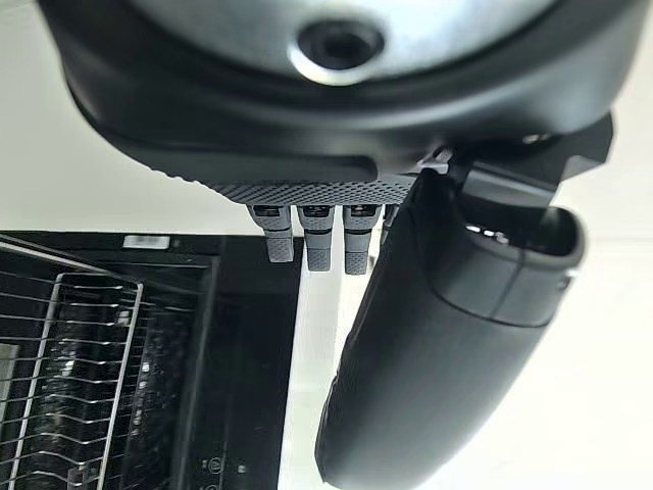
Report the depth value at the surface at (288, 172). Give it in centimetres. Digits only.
6.5

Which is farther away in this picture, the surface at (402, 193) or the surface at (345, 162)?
surface at (402, 193)

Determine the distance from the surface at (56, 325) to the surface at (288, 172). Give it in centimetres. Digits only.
49.3

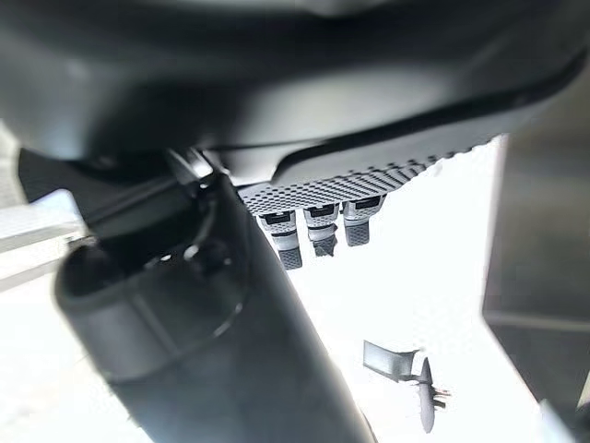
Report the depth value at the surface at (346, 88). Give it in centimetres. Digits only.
5.3

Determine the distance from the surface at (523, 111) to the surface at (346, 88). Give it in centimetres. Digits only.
4.3

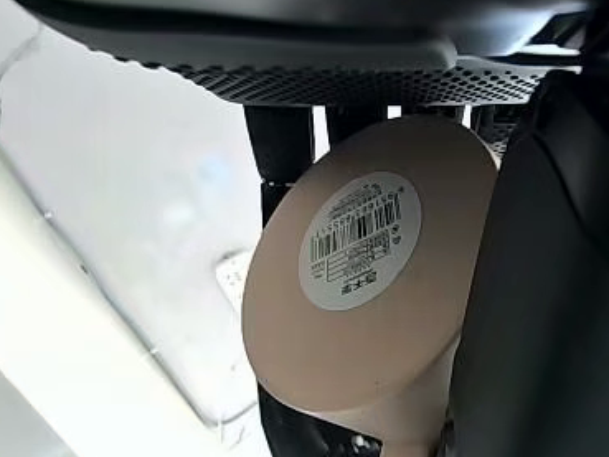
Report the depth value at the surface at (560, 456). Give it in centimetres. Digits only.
6.3

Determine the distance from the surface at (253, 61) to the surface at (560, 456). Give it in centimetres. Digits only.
6.5

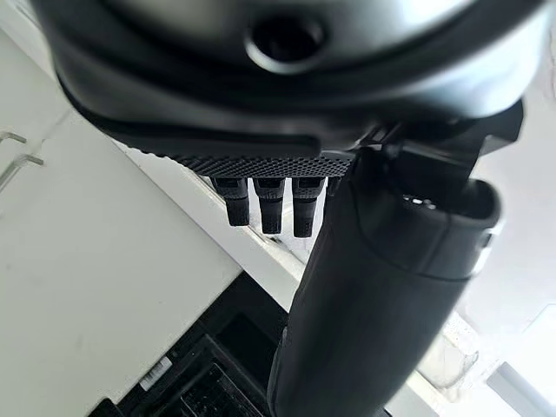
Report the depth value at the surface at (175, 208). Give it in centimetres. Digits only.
43.0

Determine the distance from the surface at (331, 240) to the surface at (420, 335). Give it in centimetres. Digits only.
3.2

